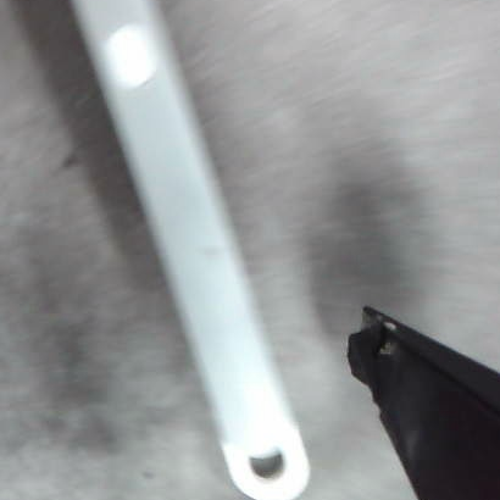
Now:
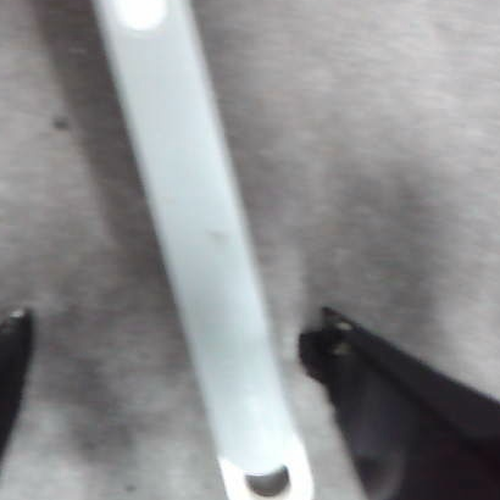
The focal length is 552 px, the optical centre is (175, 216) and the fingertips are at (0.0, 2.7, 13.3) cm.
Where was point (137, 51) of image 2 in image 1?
[134, 105]
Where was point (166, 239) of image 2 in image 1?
[164, 252]
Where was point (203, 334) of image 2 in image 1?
[202, 335]
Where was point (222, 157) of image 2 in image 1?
[209, 187]
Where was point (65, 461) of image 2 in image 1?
[90, 453]
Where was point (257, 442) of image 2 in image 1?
[257, 427]
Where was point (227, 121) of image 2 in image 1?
[214, 154]
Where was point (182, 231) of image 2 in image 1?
[178, 245]
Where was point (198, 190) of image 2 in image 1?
[193, 213]
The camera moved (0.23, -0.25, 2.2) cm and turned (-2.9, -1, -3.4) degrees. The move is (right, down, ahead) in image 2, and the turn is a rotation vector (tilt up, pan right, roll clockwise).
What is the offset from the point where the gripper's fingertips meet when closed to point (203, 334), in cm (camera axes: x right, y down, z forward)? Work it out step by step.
Match in image 1: (202, 335)
Lens distortion: small
With the camera's turn undone = (202, 335) rotated by (2.9, 1, 3.4) degrees = (205, 308)
Disparity in y = 308 - 334 = -26 px
Pixels from centre = 308 - 216 = 92 px
Depth = (focal length * move down - pixels from centre * move ahead) / disparity = (552 * (-0.25) - 92 * 2.2) / (-26) = (-138 - 202.4) / (-26) = -340.4 / (-26) = 13.1 cm
Right of the camera = (x - centre x) * depth / focal length = (203 - 175) * 13.1 / 552 = 0.7 cm
Down from the camera = (y - centre y) * depth / focal length = (334 - 216) * 13.1 / 552 = 2.8 cm
From the fingertips = (right, down, depth) - fingertips = (0.7, 2.8, 13.1) - (0.0, 2.7, 13.3) = (0.7, 0.1, -0.2) cm
Is that point where the fingertips would close? yes
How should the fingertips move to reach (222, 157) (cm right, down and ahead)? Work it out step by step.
Match in image 1: (209, 187)
Lens distortion: small
With the camera's turn undone = (209, 187) rotated by (2.9, 1, 3.4) degrees = (221, 161)
Disparity in y = 161 - 157 = 4 px, too small to triangulate
Depth by eye: about 12.5 cm
Right of the camera = (x - centre x) * depth / focal length = (222 - 175) * 12.5 / 552 = 1.1 cm
Down from the camera = (y - centre y) * depth / focal length = (157 - 216) * 12.5 / 552 = -1.3 cm
From the fingertips = (right, down, depth) - fingertips = (1.1, -1.3, 12.5) - (0.0, 2.7, 13.3) = (1.1, -4.0, -0.8) cm
Is that point where the fingertips would close? no
